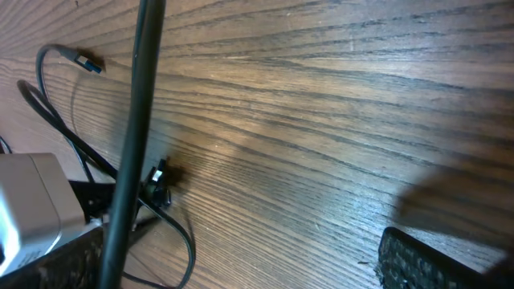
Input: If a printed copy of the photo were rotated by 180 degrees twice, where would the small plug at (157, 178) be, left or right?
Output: left
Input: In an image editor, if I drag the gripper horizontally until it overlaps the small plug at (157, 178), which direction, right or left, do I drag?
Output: left
